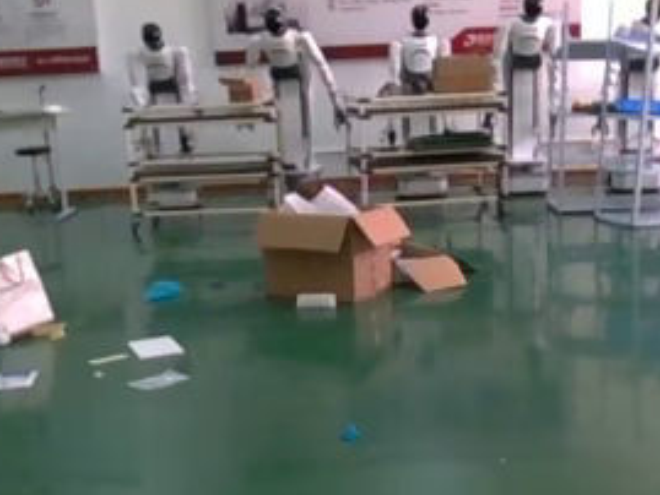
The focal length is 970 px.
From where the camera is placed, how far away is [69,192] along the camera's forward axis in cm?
764.6

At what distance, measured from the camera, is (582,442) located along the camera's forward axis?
3095 millimetres

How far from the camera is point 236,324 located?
14.821 feet

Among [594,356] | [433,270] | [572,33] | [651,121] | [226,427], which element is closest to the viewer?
[226,427]

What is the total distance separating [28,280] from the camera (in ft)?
13.40

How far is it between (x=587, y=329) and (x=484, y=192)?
119.62 inches

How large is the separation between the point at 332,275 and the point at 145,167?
9.191 feet

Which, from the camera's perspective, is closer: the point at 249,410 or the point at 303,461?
the point at 303,461

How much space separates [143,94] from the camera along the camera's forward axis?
286.10 inches

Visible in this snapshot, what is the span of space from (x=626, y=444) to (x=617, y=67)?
434.7cm

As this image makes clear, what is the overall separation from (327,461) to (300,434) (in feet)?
0.82

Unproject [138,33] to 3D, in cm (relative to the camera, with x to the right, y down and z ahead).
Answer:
(-143.9, -159.4, 749.6)

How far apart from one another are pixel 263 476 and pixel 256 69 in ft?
15.97

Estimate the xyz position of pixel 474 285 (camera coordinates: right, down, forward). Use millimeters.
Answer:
(763, 208, 5087)

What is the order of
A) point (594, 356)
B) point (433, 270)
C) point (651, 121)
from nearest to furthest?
point (594, 356)
point (433, 270)
point (651, 121)

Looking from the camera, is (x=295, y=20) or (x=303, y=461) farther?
(x=295, y=20)

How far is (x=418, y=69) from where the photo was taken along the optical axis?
7014mm

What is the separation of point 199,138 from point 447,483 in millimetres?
4808

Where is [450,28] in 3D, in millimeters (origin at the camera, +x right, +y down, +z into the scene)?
(912, -1642, 7526)

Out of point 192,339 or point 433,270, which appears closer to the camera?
point 192,339

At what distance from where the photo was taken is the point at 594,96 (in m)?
7.22

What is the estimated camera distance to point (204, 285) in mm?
5263

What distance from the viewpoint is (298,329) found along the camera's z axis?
4.38 m
